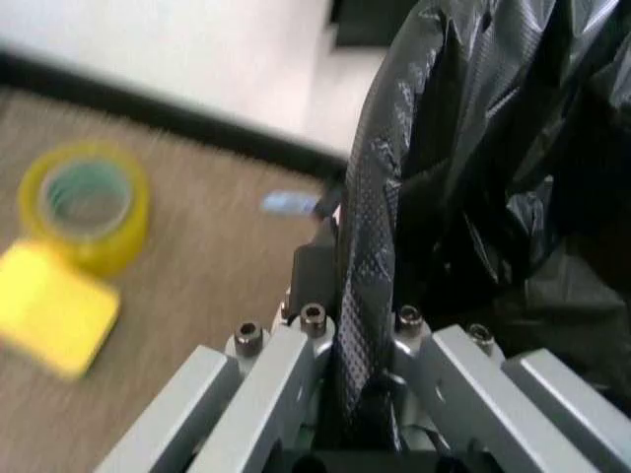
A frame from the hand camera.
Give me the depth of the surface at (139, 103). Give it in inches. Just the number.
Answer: 17.4
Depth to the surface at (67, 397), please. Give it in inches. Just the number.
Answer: 11.9
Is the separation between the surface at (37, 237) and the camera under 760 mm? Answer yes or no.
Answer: Yes
